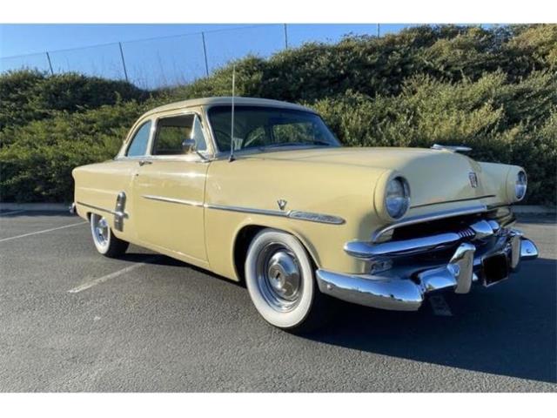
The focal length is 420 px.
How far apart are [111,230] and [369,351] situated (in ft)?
10.7

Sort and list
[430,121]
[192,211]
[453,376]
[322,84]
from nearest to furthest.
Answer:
[453,376] < [192,211] < [430,121] < [322,84]

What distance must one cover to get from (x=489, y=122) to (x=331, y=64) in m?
4.94

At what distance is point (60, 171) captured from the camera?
388 inches

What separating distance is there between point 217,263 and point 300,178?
1.03 meters

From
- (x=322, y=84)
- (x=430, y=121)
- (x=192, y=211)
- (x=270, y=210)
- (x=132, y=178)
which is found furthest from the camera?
(x=322, y=84)

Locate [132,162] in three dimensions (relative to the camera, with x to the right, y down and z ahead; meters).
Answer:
(-1.48, -0.47, 4.30)

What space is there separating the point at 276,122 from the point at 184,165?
3.01 ft

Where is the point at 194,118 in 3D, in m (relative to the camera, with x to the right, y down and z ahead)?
(-0.72, -0.77, 3.63)

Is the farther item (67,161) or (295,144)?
(67,161)

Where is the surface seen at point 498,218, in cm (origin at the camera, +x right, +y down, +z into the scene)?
(166, 7, 319)

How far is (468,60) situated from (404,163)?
10665mm

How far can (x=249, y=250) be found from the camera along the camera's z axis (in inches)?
118

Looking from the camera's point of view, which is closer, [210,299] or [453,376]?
[453,376]

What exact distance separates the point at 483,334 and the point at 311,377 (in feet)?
4.11

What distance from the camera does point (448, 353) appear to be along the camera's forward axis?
2547 mm

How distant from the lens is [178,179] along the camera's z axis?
3.50 m

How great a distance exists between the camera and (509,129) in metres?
9.15

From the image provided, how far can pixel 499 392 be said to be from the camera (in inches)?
85.3

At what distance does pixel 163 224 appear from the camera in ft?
12.1

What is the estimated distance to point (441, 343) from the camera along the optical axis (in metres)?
2.68

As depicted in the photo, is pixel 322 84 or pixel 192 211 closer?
pixel 192 211

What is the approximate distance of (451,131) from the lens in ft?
28.5
